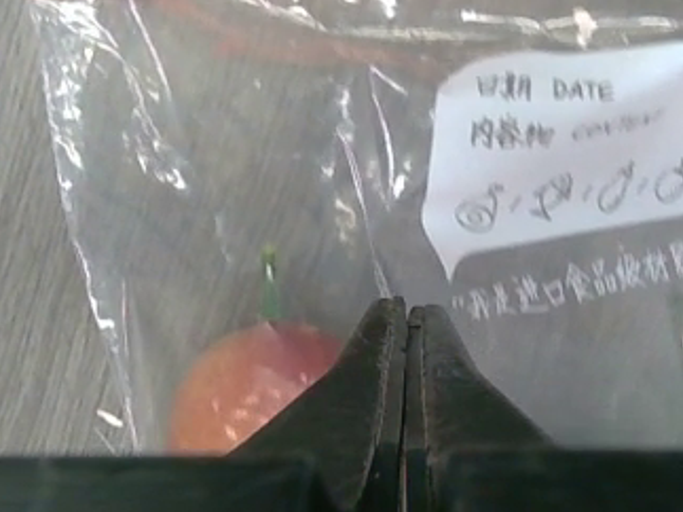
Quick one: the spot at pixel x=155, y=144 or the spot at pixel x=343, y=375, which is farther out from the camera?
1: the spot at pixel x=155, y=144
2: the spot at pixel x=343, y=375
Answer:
1
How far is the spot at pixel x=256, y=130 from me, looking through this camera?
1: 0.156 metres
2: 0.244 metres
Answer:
2
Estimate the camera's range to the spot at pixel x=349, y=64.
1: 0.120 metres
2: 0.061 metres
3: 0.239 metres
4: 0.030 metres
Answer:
3
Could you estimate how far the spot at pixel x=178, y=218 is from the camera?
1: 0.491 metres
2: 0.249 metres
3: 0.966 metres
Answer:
2
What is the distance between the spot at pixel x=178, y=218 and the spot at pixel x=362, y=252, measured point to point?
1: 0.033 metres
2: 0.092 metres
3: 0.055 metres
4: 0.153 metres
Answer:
3
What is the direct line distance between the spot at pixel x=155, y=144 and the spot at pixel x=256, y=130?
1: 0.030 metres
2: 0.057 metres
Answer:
1
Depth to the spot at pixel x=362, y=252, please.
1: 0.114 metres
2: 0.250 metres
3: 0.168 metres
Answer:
2
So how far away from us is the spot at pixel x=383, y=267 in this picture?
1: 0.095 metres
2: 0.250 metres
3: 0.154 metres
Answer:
2
